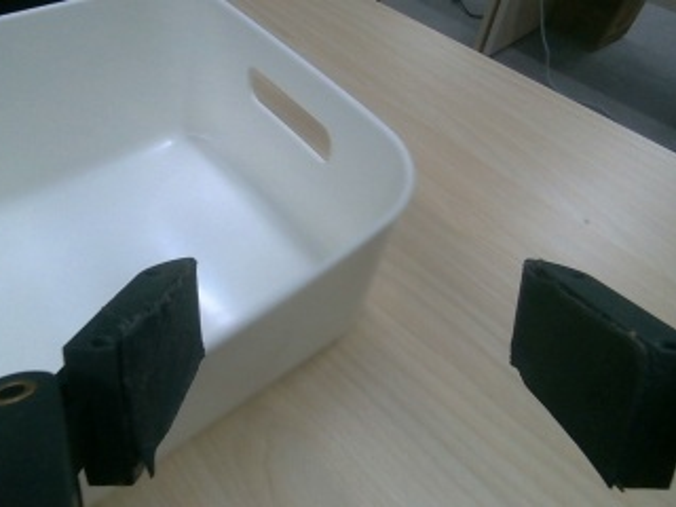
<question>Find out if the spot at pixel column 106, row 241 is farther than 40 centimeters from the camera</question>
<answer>No.</answer>
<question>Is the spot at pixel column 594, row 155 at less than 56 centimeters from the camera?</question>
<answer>Yes.</answer>
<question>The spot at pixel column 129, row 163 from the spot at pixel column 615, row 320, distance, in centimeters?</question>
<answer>27.6 centimeters.</answer>
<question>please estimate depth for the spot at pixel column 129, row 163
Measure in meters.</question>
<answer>0.278 meters.</answer>
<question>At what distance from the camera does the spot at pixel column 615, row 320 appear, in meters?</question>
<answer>0.073 meters.</answer>
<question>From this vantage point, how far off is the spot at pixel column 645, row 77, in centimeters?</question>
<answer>165.8 centimeters.</answer>
